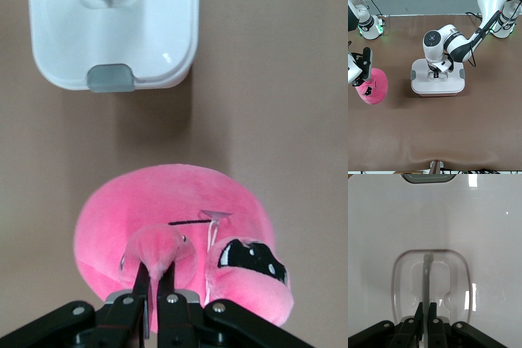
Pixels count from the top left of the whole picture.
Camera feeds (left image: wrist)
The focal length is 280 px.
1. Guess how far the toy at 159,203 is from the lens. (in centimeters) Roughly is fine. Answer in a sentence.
The depth of the toy at 159,203 is 19 cm.
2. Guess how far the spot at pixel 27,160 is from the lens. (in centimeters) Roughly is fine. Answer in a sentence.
The depth of the spot at pixel 27,160 is 58 cm.
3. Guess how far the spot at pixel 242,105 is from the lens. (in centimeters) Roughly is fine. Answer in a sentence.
The depth of the spot at pixel 242,105 is 52 cm.
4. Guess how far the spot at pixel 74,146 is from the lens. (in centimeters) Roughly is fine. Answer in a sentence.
The depth of the spot at pixel 74,146 is 57 cm.
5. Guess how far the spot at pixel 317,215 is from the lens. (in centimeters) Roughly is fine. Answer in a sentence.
The depth of the spot at pixel 317,215 is 51 cm.
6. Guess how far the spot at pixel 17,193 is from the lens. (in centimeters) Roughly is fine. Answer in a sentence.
The depth of the spot at pixel 17,193 is 59 cm.
